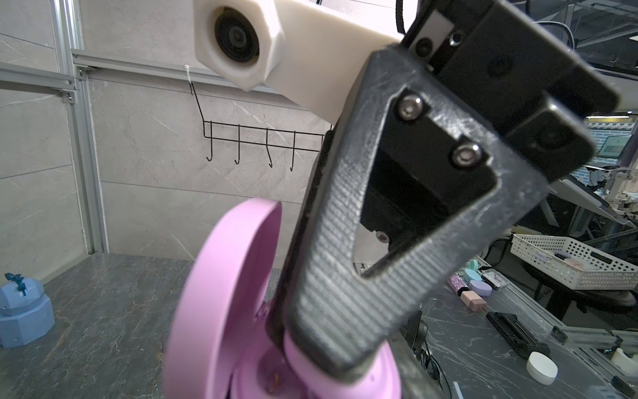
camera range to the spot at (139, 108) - 58.9 centimetres
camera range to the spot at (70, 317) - 43.8 centimetres
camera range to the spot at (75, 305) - 46.4 centimetres
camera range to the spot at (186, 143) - 61.9 centimetres
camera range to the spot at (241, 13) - 8.6 centimetres
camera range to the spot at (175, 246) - 69.8 centimetres
